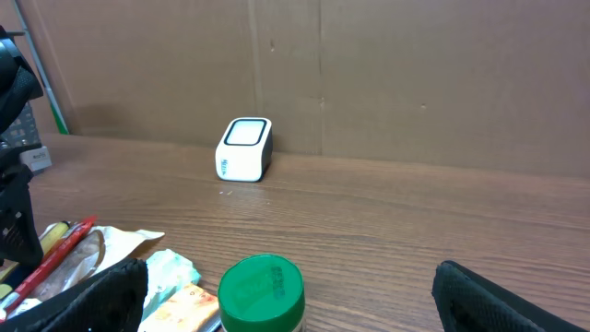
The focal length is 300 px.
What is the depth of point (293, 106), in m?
0.64
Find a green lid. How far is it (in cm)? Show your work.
Location: (261, 295)
Edges: (218, 293), (303, 293)
Apparent size = 303 - 218 = 85 px
True size ≈ 6.4 cm
Distance = focal length · true size / apparent size = 300 · 6.4 / 85 = 22.6 cm
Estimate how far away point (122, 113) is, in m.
0.84
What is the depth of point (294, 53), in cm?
59.3
